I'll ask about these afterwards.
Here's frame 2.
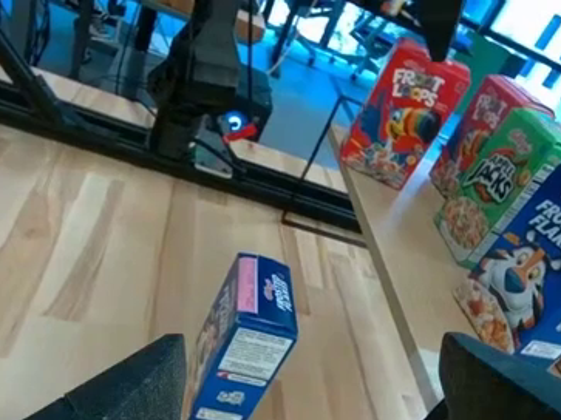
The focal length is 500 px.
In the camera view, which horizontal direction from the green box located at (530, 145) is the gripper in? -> left
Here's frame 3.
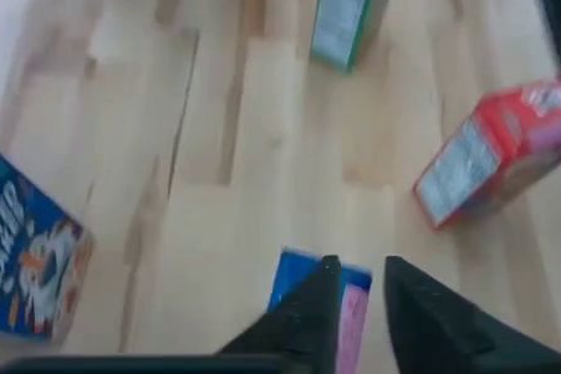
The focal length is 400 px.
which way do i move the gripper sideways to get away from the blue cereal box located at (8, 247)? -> right
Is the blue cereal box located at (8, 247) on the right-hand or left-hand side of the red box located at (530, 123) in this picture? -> left
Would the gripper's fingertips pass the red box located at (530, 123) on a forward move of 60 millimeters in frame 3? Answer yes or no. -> no
